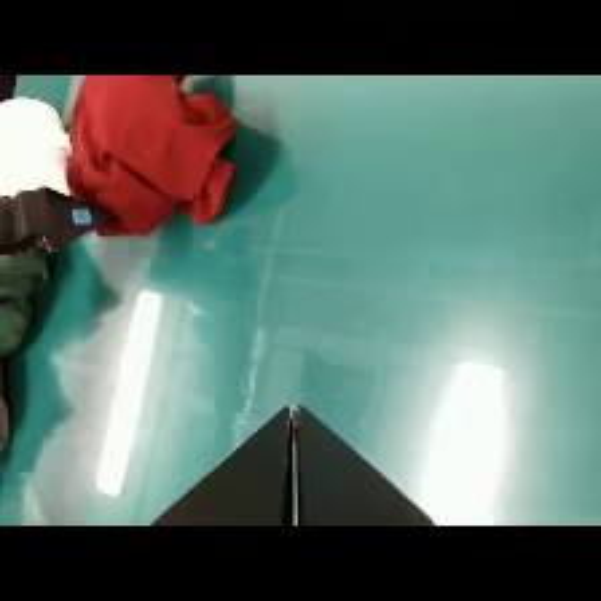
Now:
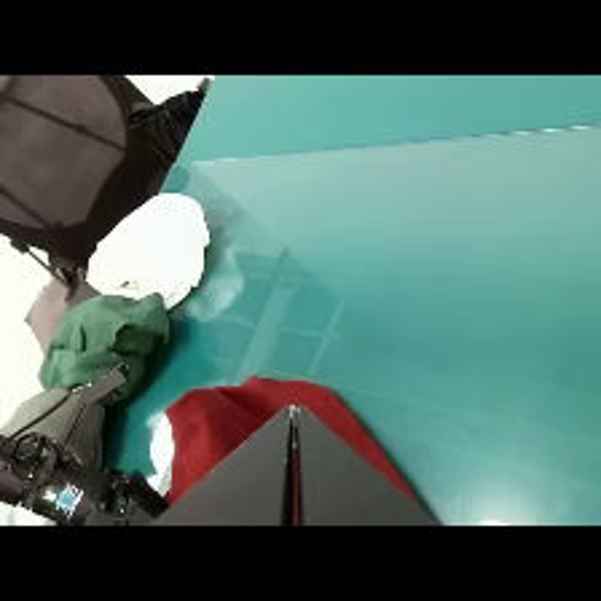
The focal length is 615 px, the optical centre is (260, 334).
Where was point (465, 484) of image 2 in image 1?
[365, 406]
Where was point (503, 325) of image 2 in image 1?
[389, 218]
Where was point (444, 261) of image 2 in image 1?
[320, 146]
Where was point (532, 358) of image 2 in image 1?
[422, 253]
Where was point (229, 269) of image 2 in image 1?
hidden
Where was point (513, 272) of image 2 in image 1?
[395, 150]
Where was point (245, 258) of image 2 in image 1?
hidden
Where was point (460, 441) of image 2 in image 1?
[355, 359]
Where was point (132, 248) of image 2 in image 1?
out of view
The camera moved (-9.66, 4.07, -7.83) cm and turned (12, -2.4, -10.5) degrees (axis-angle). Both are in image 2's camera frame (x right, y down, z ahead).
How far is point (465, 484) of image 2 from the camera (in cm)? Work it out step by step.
In image 1: (365, 406)
Lens distortion: small
With the camera's turn undone = (365, 406) rotated by (-12, 2.4, 10.5) degrees = (370, 564)
Disparity in x = 370 - 465 = -95 px
Pixels from centre = 370 - 260 = 110 px
Depth = (focal length * move right - pixels from centre * move ahead) / disparity = (615 * (-9.66) - 110 * (-7.83)) / (-95) = (-5940.9 - (-861.3)) / (-95) = -5079.6 / (-95) = 53.5 cm
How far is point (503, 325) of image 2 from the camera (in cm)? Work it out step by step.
In image 1: (389, 218)
Lens distortion: small
With the camera's turn undone = (389, 218) rotated by (-12, 2.4, 10.5) degrees = (421, 375)
Disparity in x = 421 - 503 = -82 px
Pixels from centre = 421 - 260 = 161 px
Depth = (focal length * move right - pixels from centre * move ahead) / disparity = (615 * (-9.66) - 161 * (-7.83)) / (-82) = (-5940.9 - (-1260.63)) / (-82) = -4680.27 / (-82) = 57.1 cm
